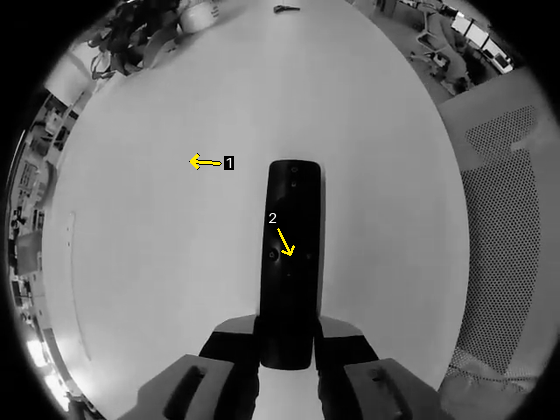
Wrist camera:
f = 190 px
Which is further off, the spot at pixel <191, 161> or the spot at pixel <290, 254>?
the spot at pixel <191, 161>
